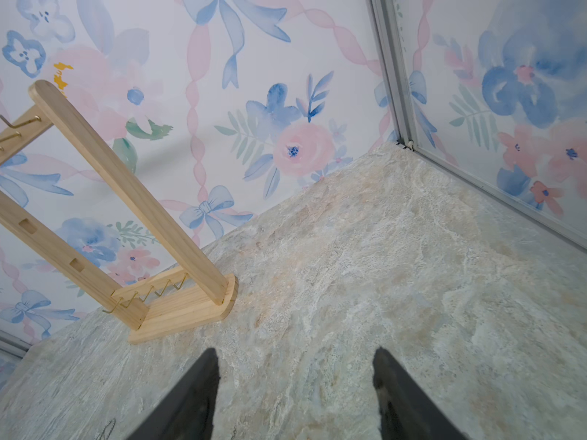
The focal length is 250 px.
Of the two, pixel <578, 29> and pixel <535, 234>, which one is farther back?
Pixel <535, 234>

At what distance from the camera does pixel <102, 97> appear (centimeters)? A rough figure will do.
48 cm

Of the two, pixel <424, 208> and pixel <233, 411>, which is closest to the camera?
Pixel <233, 411>

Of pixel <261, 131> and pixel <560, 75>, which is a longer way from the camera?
Pixel <261, 131>

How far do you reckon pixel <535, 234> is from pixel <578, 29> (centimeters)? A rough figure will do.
20 cm

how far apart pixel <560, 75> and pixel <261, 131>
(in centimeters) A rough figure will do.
46 cm

